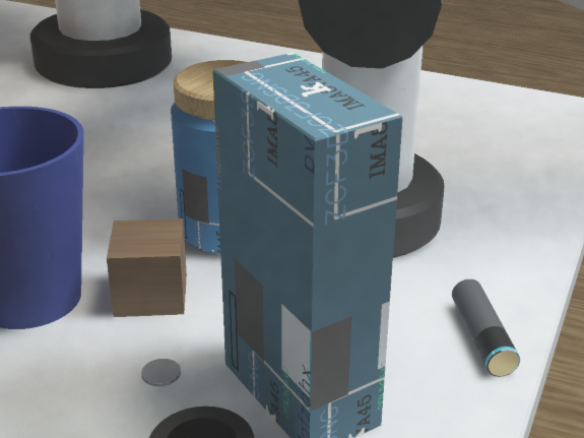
Weighing the cup at (x=20, y=210) against the box at (x=306, y=244) for camera distance, the nearer is the box.
The coin at (x=160, y=372) sits 48.6 cm from the camera.
The depth at the battery at (x=485, y=328) is 49.2 cm.
From the viewpoint of this photo, the spot at (x=344, y=319) is 40.4 cm away.
Straight-line distance, the battery at (x=485, y=328) to the spot at (x=179, y=86): 22.0 cm.
Of the spot at (x=119, y=151) and the spot at (x=217, y=159), the one sitting further away is the spot at (x=119, y=151).
The camera is separated from the spot at (x=336, y=328) by 40.4 cm.
